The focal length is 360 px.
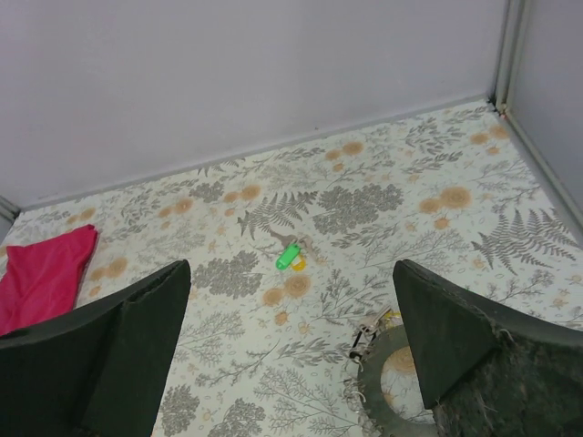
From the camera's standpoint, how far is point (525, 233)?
1.593 feet

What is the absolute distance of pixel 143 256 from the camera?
0.670 meters

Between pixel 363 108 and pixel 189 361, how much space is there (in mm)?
564

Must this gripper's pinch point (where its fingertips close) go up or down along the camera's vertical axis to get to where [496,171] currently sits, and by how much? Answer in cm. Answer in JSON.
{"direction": "up", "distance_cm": 10.0}

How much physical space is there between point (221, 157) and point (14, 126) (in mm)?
433

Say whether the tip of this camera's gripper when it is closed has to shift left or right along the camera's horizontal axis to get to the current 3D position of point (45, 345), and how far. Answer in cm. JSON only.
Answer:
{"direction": "left", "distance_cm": 4.5}

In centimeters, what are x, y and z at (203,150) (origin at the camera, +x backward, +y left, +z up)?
(-79.8, 20.4, 16.1)

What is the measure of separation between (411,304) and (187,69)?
2.143 feet

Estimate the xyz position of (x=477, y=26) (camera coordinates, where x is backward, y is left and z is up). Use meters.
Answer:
(-0.605, -0.314, 0.336)

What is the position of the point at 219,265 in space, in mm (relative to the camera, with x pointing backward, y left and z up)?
(-603, 128, -72)

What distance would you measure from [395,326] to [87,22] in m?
0.676

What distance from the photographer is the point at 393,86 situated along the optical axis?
0.686 m

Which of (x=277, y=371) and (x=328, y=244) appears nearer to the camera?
(x=277, y=371)

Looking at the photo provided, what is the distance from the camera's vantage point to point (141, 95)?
2.261ft

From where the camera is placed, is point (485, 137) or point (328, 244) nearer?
point (328, 244)

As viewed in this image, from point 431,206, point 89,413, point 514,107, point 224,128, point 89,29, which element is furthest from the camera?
point 224,128

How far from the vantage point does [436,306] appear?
10.7 cm

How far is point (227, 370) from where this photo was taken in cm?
48.3

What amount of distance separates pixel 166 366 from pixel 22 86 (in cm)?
78.7

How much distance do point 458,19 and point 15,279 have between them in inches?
37.94

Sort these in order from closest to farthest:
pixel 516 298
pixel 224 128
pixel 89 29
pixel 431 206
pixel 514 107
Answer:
1. pixel 516 298
2. pixel 431 206
3. pixel 89 29
4. pixel 514 107
5. pixel 224 128

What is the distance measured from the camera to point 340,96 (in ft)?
2.304

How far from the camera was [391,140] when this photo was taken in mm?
676

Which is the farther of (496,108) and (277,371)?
(496,108)

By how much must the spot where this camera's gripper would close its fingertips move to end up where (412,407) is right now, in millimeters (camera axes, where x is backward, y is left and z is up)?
(-247, -133, -189)

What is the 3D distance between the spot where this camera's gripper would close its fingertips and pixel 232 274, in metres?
0.451

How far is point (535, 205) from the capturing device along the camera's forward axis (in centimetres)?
50.8
